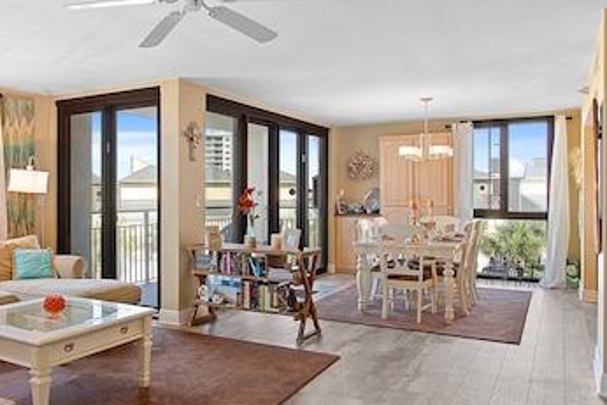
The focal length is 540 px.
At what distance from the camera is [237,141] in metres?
6.35

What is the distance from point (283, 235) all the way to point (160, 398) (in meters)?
2.15

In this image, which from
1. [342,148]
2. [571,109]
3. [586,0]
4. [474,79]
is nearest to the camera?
[586,0]

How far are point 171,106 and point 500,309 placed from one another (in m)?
4.07

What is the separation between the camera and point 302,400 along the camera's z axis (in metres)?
3.32

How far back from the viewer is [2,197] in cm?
510

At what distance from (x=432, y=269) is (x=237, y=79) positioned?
271cm

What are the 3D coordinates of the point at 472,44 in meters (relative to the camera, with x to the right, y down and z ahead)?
(1.24, -1.19, 4.34)

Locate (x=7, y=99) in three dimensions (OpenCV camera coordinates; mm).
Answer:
(-3157, -1112, 5282)

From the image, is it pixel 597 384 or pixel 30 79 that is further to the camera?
pixel 30 79

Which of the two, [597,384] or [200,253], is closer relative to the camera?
[597,384]

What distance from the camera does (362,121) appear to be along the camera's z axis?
8616mm

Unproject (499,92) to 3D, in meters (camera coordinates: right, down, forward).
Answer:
(2.07, -1.21, 6.33)

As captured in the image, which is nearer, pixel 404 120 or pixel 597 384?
pixel 597 384

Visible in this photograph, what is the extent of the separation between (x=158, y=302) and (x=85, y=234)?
1314mm

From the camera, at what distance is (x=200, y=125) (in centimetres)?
542

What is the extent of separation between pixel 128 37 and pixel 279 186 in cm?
385

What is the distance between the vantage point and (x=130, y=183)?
220 inches

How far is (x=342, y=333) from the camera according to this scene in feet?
16.3

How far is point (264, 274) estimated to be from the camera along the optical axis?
4994mm

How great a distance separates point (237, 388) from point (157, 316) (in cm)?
208

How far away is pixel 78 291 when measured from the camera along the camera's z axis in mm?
4178

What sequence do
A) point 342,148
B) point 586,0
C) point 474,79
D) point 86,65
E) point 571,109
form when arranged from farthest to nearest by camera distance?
point 342,148, point 571,109, point 474,79, point 86,65, point 586,0
